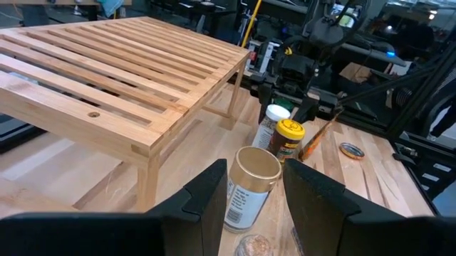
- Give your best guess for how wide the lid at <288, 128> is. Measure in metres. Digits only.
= 0.05
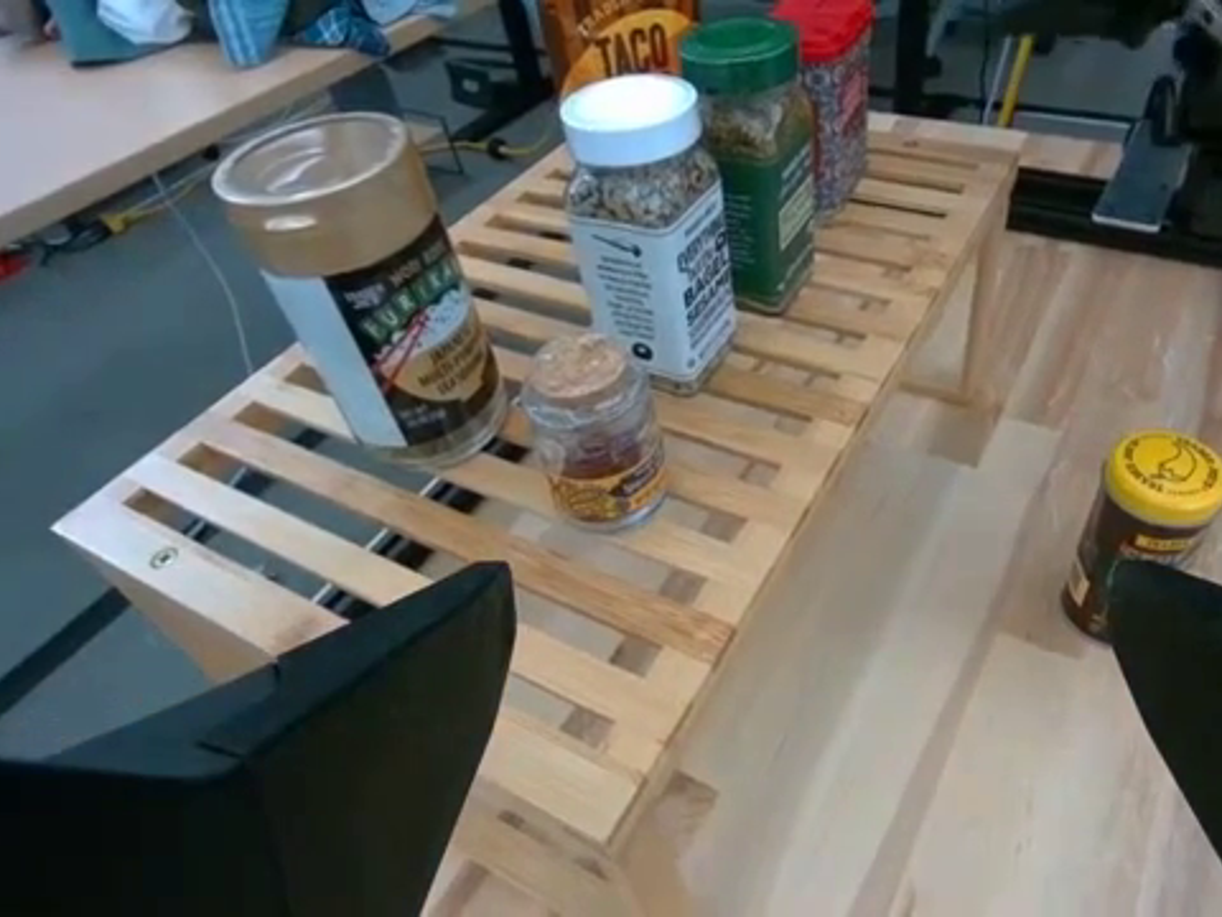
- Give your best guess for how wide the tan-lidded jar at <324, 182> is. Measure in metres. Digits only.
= 0.05
